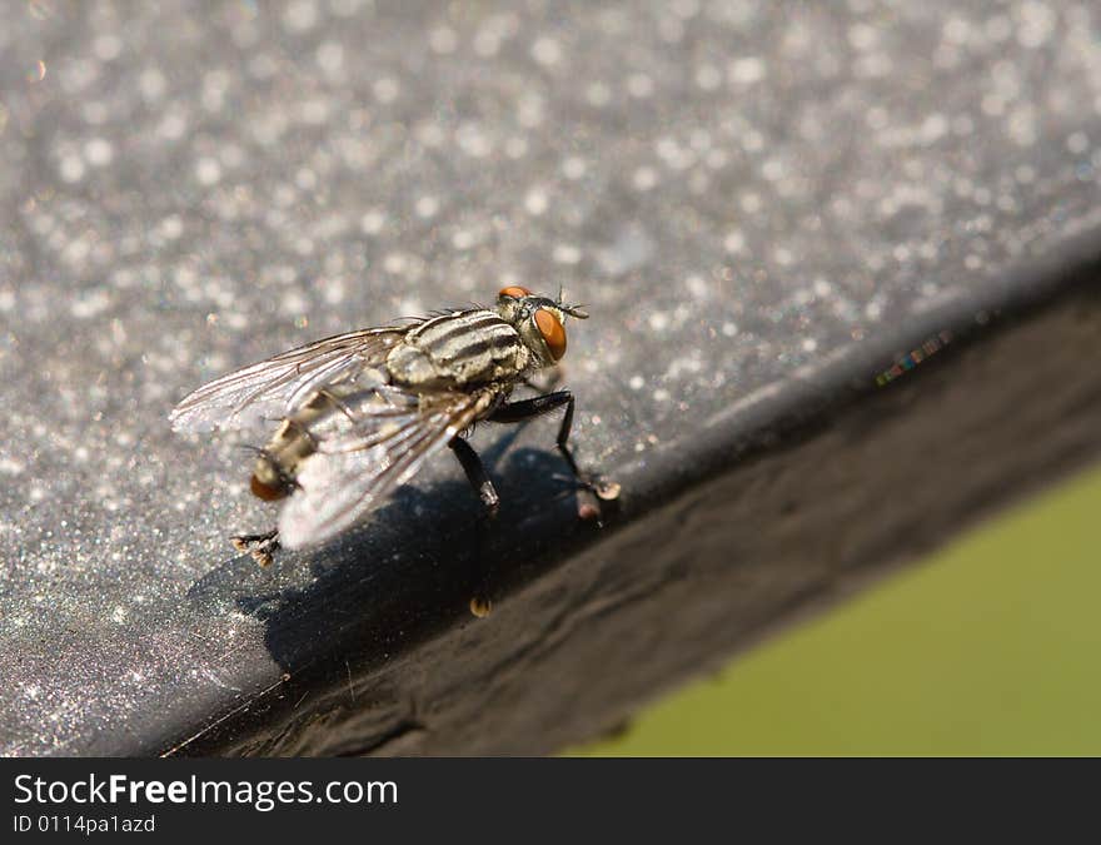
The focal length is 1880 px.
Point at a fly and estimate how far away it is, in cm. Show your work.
Location: (388, 409)
Opposite edges: (174, 428), (587, 316)
Size in pixels = √((587 - 174)² + (428 - 316)²) = 428 px
Real size ≈ 1.3 cm
Depth = focal length · real size / size in pixels = 1880 · 1.3 / 428 = 5.7 cm
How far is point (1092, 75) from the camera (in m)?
0.07
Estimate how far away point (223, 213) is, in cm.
6.6
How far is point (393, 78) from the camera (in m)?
0.07
